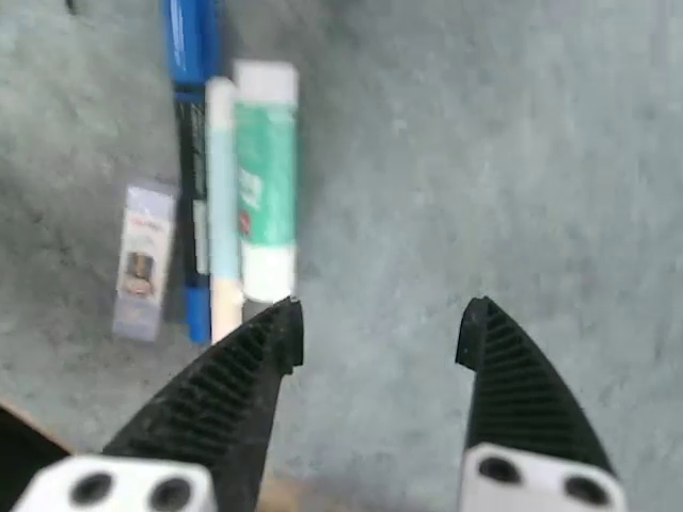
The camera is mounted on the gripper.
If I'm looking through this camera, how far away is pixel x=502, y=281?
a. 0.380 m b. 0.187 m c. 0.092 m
b
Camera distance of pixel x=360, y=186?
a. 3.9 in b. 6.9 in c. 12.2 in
b
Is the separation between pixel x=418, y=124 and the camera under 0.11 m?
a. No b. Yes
a
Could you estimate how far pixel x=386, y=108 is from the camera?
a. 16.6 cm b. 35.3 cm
a
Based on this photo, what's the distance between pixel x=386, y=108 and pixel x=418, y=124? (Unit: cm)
1.2 cm.
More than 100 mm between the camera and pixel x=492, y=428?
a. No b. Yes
a
